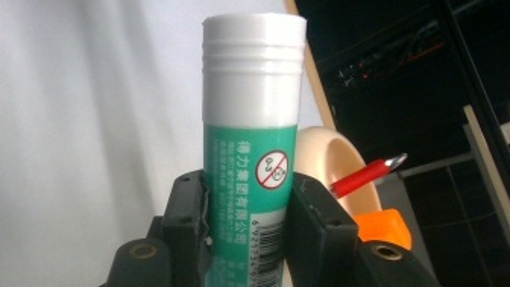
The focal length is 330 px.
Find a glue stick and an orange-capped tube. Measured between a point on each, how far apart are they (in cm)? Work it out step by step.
Glue stick: pixel (254, 41), depth ≈ 7.5 cm
Orange-capped tube: pixel (381, 223), depth ≈ 18.9 cm
Difference across the image ≈ 10.5 cm
Depth difference = 18.9 - 7.5 = 11.4 cm
Total distance = sqrt(difference across the image^2 + depth difference^2) = sqrt(10.5^2 + 11.4^2) = 15.5 cm
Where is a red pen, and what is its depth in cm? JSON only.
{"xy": [381, 166], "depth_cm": 22.2}
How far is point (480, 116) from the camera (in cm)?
92.6
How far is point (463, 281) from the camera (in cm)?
146.7
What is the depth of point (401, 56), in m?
1.81
